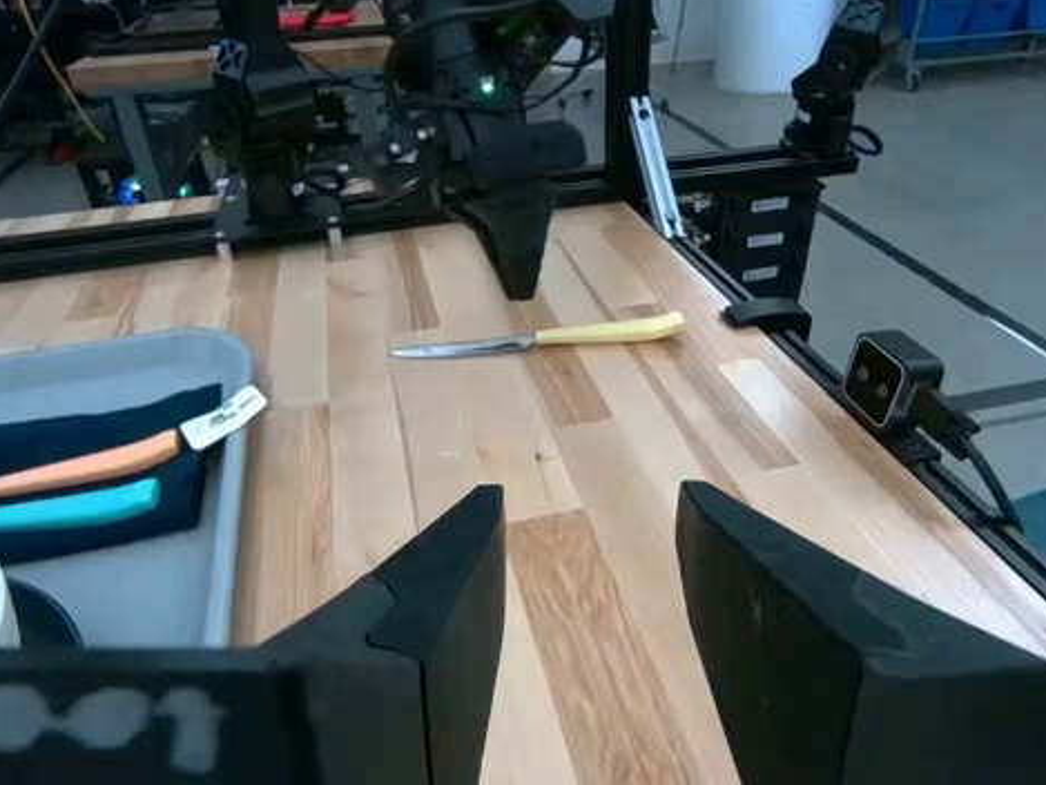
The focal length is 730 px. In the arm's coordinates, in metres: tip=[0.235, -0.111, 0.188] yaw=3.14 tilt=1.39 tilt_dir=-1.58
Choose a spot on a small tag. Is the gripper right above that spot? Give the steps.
Small tag: pixel (230, 418)
Spot straight below the gripper: below the image
Gap right in the image ≈ -0.190 m
Gap up in the image ≈ 0.279 m
Image right, in the arm's axes = (cos(yaw), sin(yaw)) = (cos(3.14), sin(3.14)) = (-1.000, 0.002)
Image up, in the arm's axes = (-sin(yaw), cos(yaw)) = (-0.002, -1.000)
Move = gap right × image right + gap up × image up = -0.190 × (-1.000, 0.002) + 0.279 × (-0.002, -1.000) = (0.189, -0.279) m
Target = tip + move = (0.235, -0.111) + (0.189, -0.279) = (0.424, -0.390) m
Distance to move = √(0.189² + (-0.279)²) = 0.337 m
Lined up (within 0.02 m)? 0.337 ≥ 0.02, so no
